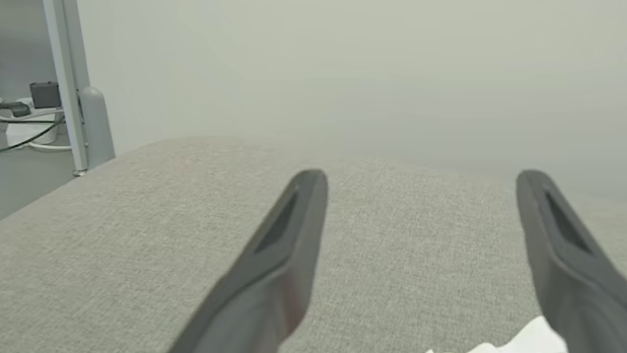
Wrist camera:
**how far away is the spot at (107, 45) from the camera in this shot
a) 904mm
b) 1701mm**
a)

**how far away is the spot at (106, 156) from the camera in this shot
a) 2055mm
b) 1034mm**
b)

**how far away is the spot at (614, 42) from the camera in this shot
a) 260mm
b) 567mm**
b)

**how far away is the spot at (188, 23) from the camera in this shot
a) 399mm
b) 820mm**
b)

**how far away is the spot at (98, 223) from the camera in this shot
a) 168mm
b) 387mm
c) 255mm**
b)

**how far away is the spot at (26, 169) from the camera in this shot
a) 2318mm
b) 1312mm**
b)

